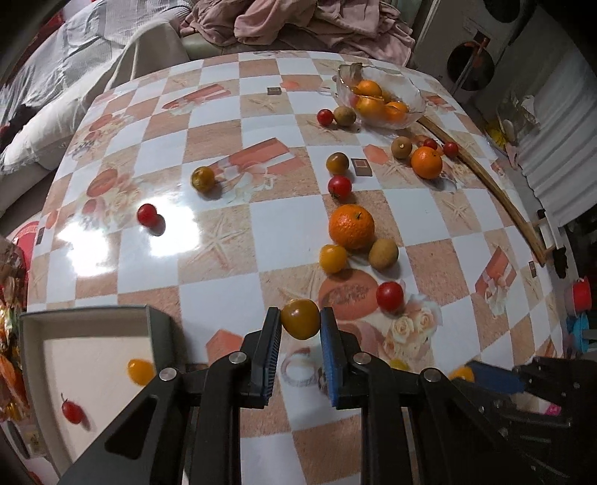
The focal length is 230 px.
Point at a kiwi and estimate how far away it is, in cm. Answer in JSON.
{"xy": [384, 250], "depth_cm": 17.0}
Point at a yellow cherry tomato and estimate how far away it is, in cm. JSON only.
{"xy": [299, 315], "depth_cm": 10.9}
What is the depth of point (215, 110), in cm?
24.0
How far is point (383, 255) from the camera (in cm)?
17.0
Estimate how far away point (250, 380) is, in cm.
6.7
